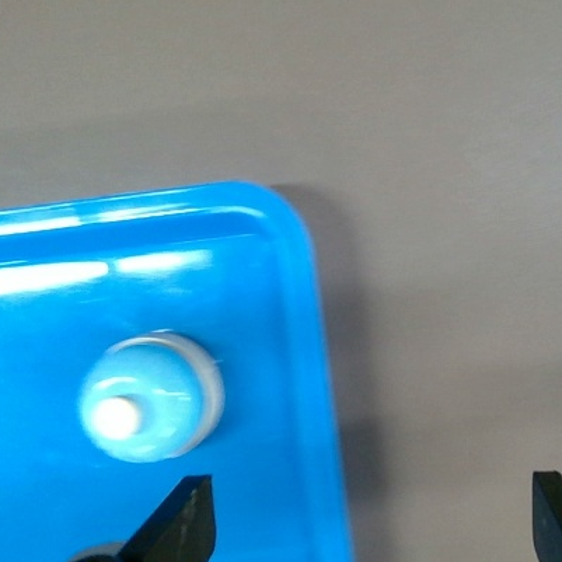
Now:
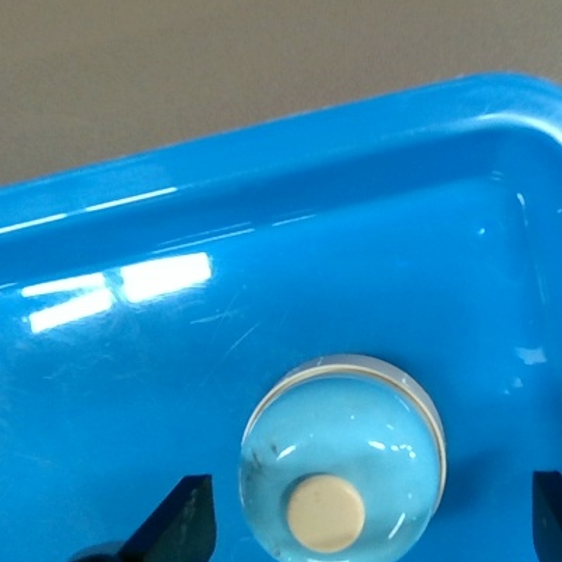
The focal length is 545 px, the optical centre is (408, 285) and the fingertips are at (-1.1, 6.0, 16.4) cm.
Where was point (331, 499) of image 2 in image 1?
[124, 411]
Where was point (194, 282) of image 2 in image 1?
[79, 279]
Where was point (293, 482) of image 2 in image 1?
[106, 400]
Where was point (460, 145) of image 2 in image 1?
[219, 219]
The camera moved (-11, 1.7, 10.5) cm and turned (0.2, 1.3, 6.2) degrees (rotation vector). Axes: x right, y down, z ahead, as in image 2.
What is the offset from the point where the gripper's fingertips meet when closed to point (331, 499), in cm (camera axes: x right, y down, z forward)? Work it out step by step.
In image 1: (124, 411)
Lens distortion: small
Corrected for the turn = (124, 411) rotated by (-0.2, -1.3, -6.2) degrees = (123, 446)
Shift in x = 123 - 331 = -208 px
Pixels from centre = 123 - 408 = -285 px
Depth = (focal length * move right - pixels from centre * move ahead) / shift = (545 * (-11) - (-285) * 10.5) / (-208) = (-5995 - (-2992.5)) / (-208) = -3002.5 / (-208) = 14.4 cm
Right of the camera = (x - centre x) * depth / focal length = (331 - 408) * 14.4 / 545 = -2.0 cm
Down from the camera = (y - centre y) * depth / focal length = (499 - 285) * 14.4 / 545 = 5.7 cm
Offset = (right, down, depth) - fingertips = (-2.0, 5.7, 14.4) - (-1.1, 6.0, 16.4) = (-0.9, -0.3, -2.0) cm
If I closed now, would that point be between the fingertips? yes
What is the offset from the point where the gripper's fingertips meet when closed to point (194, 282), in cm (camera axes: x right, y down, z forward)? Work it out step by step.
In image 1: (79, 279)
Lens distortion: small
Corrected for the turn = (79, 279) rotated by (-0.2, -1.3, -6.2) degrees = (63, 318)
Shift in x = 63 - 194 = -131 px
Pixels from centre = 63 - 408 = -345 px
Depth = (focal length * move right - pixels from centre * move ahead) / shift = (545 * (-11) - (-345) * 10.5) / (-131) = (-5995 - (-3622.5)) / (-131) = -2372.5 / (-131) = 18.1 cm
Right of the camera = (x - centre x) * depth / focal length = (194 - 408) * 18.1 / 545 = -7.1 cm
Down from the camera = (y - centre y) * depth / focal length = (282 - 285) * 18.1 / 545 = -0.1 cm
Offset = (right, down, depth) - fingertips = (-7.1, -0.1, 18.1) - (-1.1, 6.0, 16.4) = (-6.0, -6.1, 1.7) cm
If I closed now, would that point be between the fingertips? no
